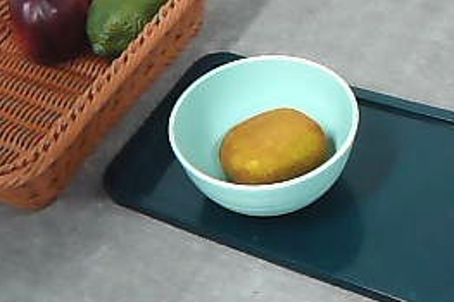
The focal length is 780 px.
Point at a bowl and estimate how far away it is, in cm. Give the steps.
Position in the image: (244, 87)
Edge pixels: (170, 135), (354, 135)
Size in the image = 354 - 170 = 184 px
Physical size ≈ 11.5 cm
Distance = focal length * physical size / size in the image = 780 * 11.5 / 184 = 48.8 cm
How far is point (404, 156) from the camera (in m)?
0.533
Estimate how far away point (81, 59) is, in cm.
61.3
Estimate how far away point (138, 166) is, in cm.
55.2
